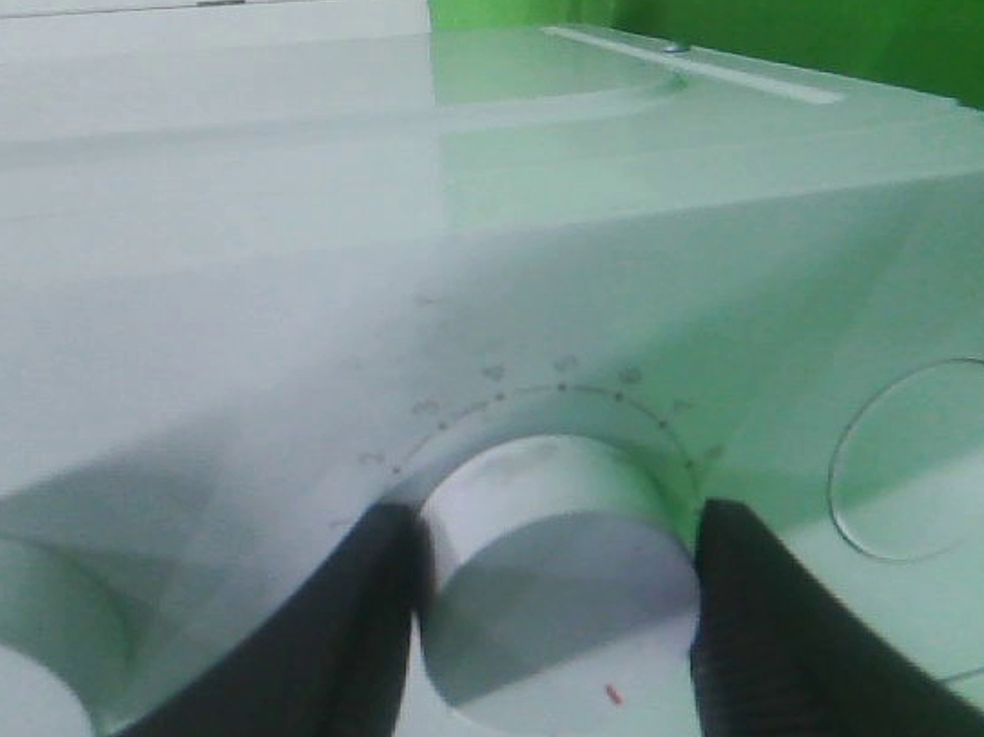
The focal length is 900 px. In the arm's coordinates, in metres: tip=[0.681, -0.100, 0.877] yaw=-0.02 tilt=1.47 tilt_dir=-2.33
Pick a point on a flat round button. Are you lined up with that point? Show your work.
Flat round button: pixel (934, 462)
Where the gripper would land if lowered straight down: (547, 582)
Gap right in the image ≈ -0.009 m, ignoring height (the point only appears right of the landing spot because of the viewpoint)
Gap up in the image ≈ -0.004 m
Image right, in the arm's axes = (cos(yaw), sin(yaw)) = (cos(-0.02), sin(-0.02)) = (1.000, -0.020)
Image up, in the arm's axes = (-sin(yaw), cos(yaw)) = (0.020, 1.000)
Move = gap right × image right + gap up × image up = -0.009 × (1.000, -0.020) + (-0.004) × (0.020, 1.000) = (-0.009, -0.004) m
Target = tip + move = (0.681, -0.100) + (-0.009, -0.004) = (0.672, -0.104) m
Length of the move = √((-0.009)² + (-0.004)²) = 0.010 m
Lined up (within 0.02 m)? 0.010 < 0.02, so yes
